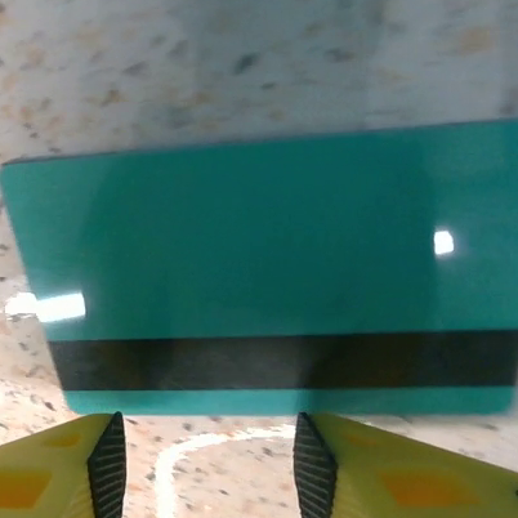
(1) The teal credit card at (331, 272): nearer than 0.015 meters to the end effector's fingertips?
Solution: No.
